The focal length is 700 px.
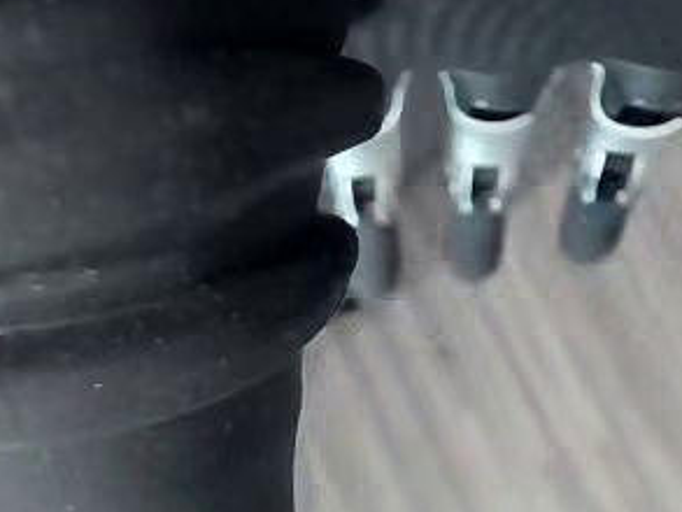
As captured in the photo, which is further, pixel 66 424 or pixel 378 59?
pixel 378 59

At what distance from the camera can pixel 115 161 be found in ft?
0.16

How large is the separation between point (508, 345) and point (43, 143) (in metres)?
1.04

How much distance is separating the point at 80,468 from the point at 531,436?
1.06 m

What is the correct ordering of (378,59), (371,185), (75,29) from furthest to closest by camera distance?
(371,185)
(378,59)
(75,29)

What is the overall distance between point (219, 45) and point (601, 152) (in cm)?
10.8

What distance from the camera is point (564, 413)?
3.149ft

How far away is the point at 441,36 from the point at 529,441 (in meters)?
1.05

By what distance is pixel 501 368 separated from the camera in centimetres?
106.6

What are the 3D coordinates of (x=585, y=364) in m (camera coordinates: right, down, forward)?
(0.329, 0.145, 0.903)

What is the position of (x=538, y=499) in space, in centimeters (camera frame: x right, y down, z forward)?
(31.7, 38.9, 106.3)

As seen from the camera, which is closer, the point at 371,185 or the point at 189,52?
the point at 189,52

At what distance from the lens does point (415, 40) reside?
0.278ft

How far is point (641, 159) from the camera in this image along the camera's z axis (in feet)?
0.47

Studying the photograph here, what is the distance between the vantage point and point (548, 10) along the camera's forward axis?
79mm

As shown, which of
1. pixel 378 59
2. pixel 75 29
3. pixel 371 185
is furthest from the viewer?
pixel 371 185

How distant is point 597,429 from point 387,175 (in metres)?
0.88

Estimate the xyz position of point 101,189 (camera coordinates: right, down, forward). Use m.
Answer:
(-0.016, -0.004, 0.050)

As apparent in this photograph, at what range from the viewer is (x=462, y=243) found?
0.21 metres

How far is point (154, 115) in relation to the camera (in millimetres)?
49

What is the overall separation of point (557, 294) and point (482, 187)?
0.80 meters

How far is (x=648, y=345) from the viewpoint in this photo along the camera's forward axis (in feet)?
2.64
